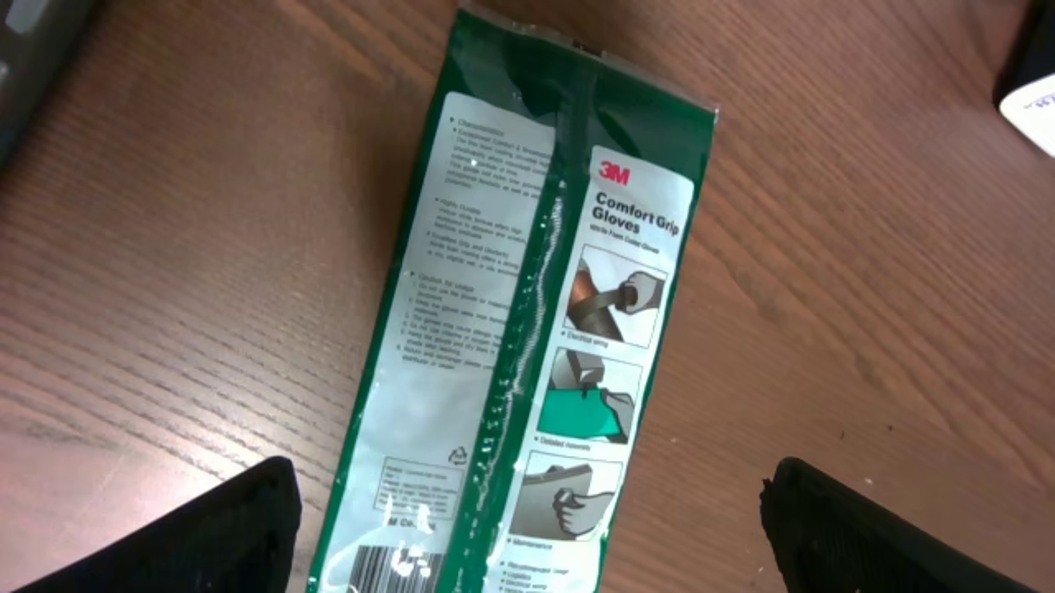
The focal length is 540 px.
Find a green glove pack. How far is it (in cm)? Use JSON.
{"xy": [562, 165], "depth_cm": 24.0}
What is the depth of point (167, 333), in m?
0.21
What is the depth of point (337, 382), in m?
0.23
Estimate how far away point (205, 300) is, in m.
0.21
